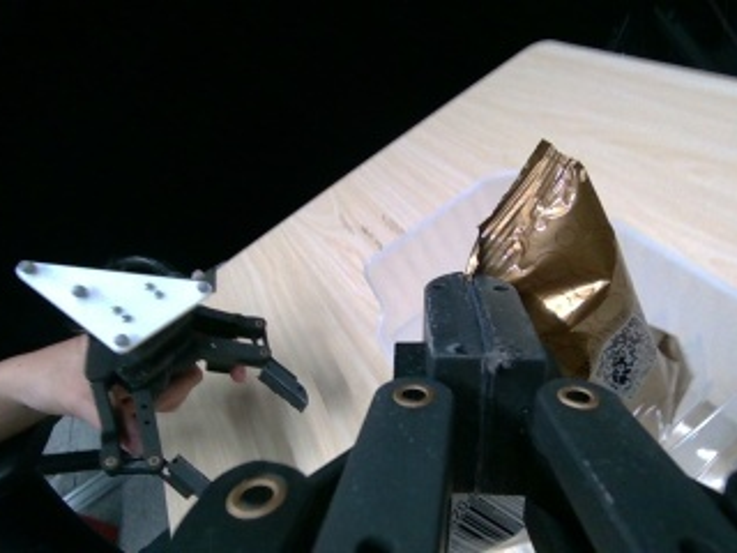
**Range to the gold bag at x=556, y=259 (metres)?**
0.108 m

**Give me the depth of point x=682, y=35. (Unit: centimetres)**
107.7 cm

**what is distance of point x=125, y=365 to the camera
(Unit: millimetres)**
319 mm

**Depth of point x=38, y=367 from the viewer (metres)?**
0.358 m

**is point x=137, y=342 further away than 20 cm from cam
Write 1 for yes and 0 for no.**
1

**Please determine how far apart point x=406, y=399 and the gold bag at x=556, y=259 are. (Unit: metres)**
0.056 m

